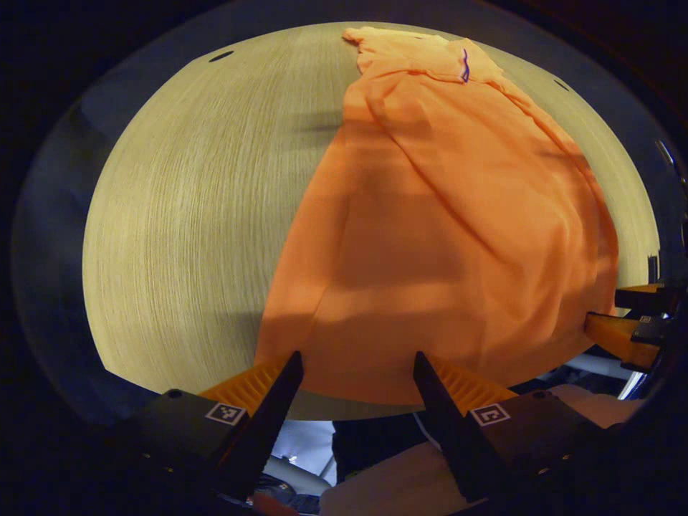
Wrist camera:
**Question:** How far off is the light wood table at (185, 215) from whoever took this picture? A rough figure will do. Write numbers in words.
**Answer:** seventeen centimetres

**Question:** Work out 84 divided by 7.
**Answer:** 12

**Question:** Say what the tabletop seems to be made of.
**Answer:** Light wood or wood-look laminate

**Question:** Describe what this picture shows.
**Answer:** A wide-angle view shows an orange piece of fabric lying on a light wood-grain table, with black and orange gripper fingers at the lower edge and another gripper at the right.

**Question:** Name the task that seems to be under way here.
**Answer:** Folding or spreading out cloth

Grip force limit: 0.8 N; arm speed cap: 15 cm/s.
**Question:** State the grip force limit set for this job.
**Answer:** The grip force limit is 0.8 N.

